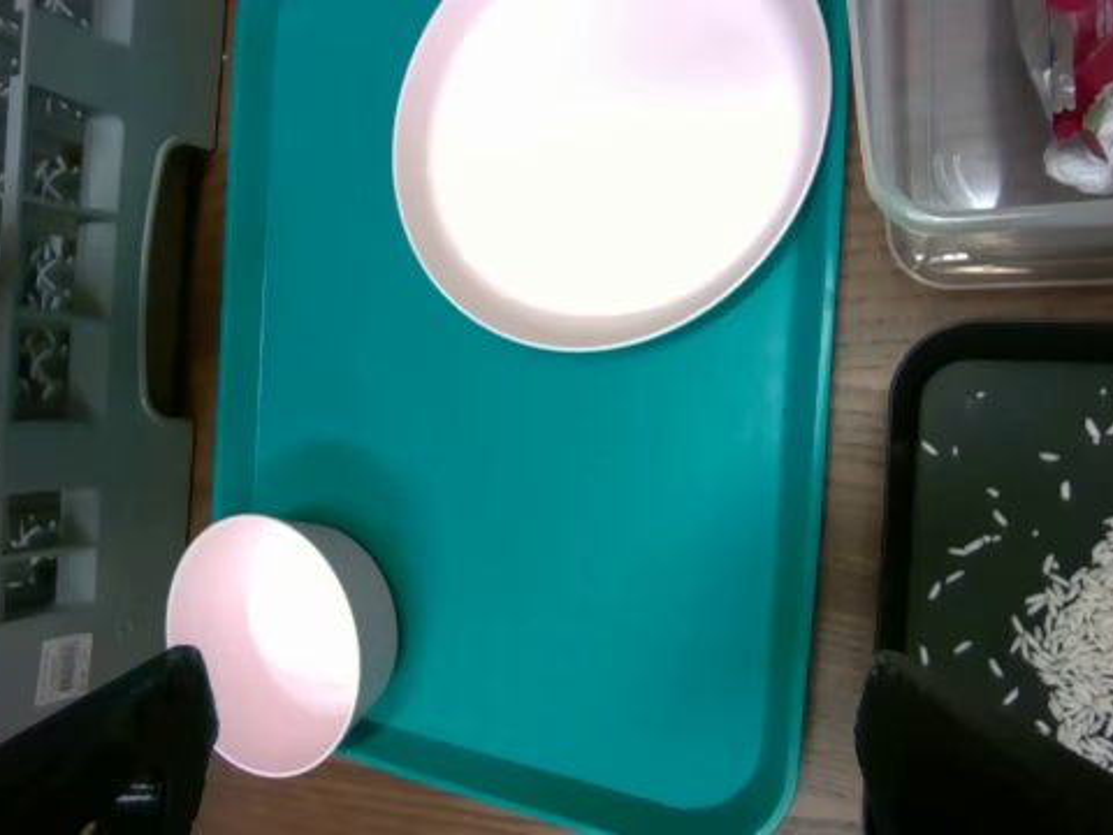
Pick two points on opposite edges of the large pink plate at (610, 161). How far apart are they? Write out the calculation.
Physical span ≈ 18.0 cm
Edge pixels: (395, 176), (812, 176)
Span in pixels = 812 − 395 = 417 px
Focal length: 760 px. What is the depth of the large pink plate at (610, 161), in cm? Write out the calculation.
Depth = focal length × physical span / span in pixels = 760 × 18.0 / 417 = 32.8 cm
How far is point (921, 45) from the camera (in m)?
0.269
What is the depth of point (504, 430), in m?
0.343
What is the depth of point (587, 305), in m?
0.319
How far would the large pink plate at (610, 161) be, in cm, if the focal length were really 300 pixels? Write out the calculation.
Depth = focal length × physical span / span in pixels = 300 × 18.0 / 417 = 12.9 cm
